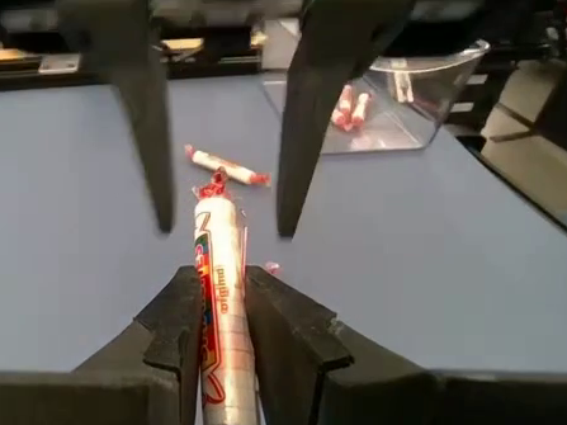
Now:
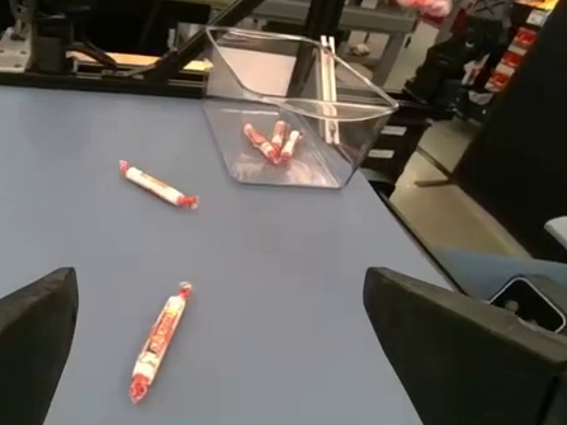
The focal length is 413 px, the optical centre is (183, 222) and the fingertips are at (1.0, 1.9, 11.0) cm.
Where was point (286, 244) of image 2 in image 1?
[372, 213]
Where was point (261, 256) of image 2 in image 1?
[348, 228]
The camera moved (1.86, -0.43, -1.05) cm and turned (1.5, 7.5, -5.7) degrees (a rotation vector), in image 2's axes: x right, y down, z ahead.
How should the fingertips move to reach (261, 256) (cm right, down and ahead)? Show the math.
Match in image 1: (348, 228)
Lens distortion: small
Without the rotation = (348, 228) rotated by (-1.5, -7.5, 5.7) degrees = (286, 251)
Disparity in x = 286 − 261 = 25 px
Pixels from centre = 286 − 183 = 103 px
Depth = (focal length × move right − pixels from centre × move ahead) ÷ disparity = (413 × 1.86 − 103 × (-1.05)) ÷ 25 = (768.18 − (-108.15)) ÷ 25 = 876.33 ÷ 25 = 35.1 cm
Right of the camera = (x − centre x) × depth ÷ focal length = (261 − 183) × 35.1 ÷ 413 = 6.6 cm
Down from the camera = (y − centre y) × depth ÷ focal length = (256 − 222) × 35.1 ÷ 413 = 2.9 cm
Offset = (right, down, depth) − fingertips = (6.6, 2.9, 35.1) − (1.0, 1.9, 11.0) = (5.6, 1.0, 24.1) cm
Between the fingers? no
